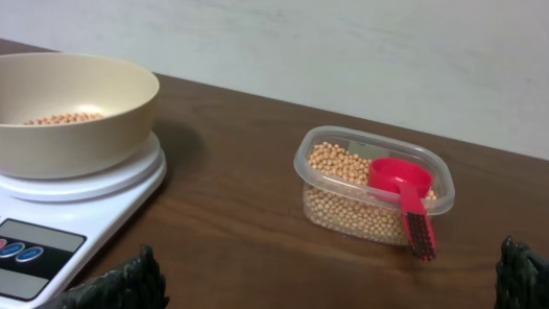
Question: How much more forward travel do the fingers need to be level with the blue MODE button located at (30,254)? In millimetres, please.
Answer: 122 mm

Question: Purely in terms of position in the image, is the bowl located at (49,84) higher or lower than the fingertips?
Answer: higher

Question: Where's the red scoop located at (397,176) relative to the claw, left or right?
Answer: right

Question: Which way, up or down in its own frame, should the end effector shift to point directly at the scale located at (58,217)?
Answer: down

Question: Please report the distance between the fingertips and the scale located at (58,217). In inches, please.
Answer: 11.1 in

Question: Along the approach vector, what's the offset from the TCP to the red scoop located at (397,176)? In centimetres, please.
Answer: 24.7 cm

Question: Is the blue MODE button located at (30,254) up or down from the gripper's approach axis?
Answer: down

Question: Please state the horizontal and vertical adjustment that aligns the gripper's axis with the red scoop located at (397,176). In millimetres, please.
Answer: right by 76 mm, down by 94 mm

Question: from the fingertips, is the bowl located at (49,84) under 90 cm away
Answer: yes

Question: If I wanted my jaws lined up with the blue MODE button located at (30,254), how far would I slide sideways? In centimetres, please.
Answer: left by 21.5 cm

